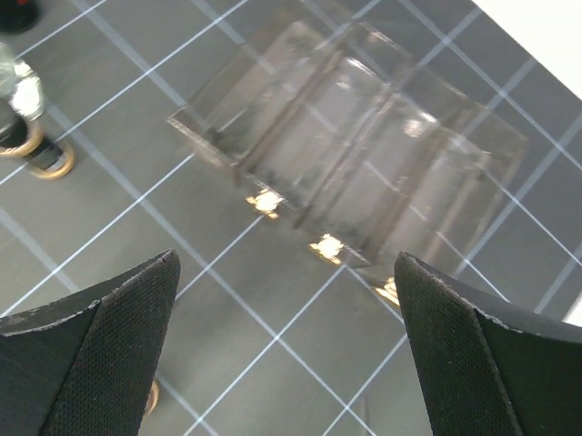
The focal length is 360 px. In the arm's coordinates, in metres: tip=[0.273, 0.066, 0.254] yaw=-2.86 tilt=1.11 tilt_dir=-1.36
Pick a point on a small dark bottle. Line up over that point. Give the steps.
Small dark bottle: pixel (19, 14)
Going straight down, the gripper lands at: (254, 285)
Offset right in the image: about -0.266 m
Offset up in the image: about 0.284 m
Image right, in the arm's axes = (cos(yaw), sin(yaw)) = (cos(-2.86), sin(-2.86)) = (-0.961, -0.278)
Image up, in the arm's axes = (-sin(yaw), cos(yaw)) = (0.278, -0.961)
Move = offset right * image right + offset up * image up = -0.266 * (-0.961, -0.278) + 0.284 * (0.278, -0.961) = (0.335, -0.199) m
New position = tip + move = (0.273, 0.066) + (0.335, -0.199) = (0.608, -0.133) m
Distance to move = sqrt(0.335^2 + (-0.199)^2) = 0.390 m
Lined up before the move (within 0.02 m)? 0.390 >= 0.02, so no
